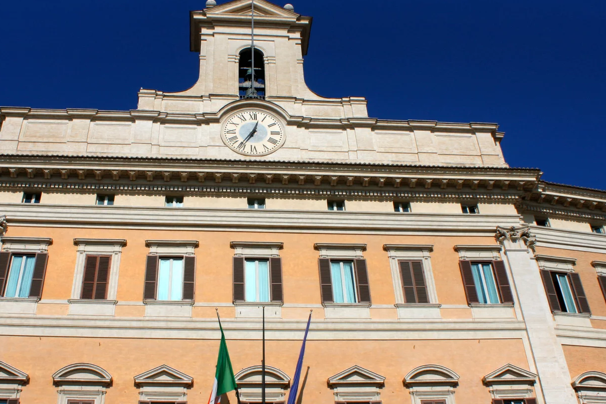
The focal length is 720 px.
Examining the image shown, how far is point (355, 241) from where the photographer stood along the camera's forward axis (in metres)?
24.0

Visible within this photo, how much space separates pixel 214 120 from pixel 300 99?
135 inches

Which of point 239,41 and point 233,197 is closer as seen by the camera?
point 233,197

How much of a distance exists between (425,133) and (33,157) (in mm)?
13700

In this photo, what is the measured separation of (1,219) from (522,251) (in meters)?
17.1

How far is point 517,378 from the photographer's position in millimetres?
21768

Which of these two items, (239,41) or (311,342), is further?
(239,41)

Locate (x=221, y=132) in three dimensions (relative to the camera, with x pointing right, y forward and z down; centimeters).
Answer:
(-289, 2551, -247)

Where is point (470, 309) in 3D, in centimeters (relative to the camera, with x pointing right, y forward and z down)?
(533, 2314, 342)

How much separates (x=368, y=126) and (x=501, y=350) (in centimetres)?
915

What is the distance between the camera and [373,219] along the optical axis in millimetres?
24480

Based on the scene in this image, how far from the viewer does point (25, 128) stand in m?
24.9

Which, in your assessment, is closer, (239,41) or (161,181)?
(161,181)

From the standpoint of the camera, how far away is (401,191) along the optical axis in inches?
989

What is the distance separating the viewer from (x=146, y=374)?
803 inches

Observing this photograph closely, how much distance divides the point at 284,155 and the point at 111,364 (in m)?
9.24

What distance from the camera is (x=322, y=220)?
79.3ft

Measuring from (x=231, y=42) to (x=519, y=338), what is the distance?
50.5ft

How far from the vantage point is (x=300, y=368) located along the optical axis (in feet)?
67.1

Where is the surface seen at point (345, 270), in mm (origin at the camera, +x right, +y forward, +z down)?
(1360, 23467, 2221)

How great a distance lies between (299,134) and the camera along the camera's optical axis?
25890 millimetres
